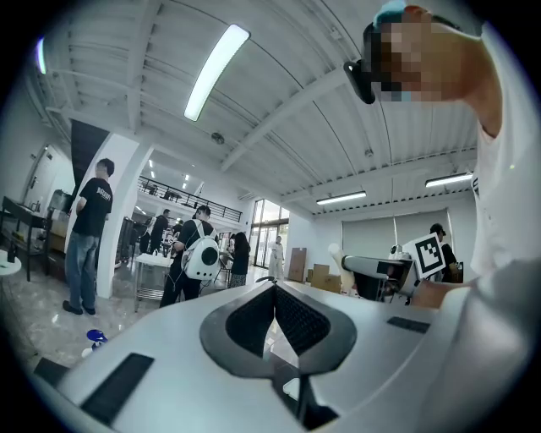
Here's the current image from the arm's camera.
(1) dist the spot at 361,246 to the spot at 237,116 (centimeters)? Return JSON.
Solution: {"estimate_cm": 465.1}
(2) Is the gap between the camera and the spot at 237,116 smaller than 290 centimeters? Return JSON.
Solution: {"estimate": true}
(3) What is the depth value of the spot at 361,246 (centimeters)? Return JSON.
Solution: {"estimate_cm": 363.6}
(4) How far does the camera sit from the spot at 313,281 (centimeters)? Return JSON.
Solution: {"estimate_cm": 409.0}
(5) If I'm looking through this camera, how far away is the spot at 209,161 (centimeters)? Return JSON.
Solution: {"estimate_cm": 233.0}
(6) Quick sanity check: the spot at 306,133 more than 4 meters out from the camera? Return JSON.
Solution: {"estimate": false}
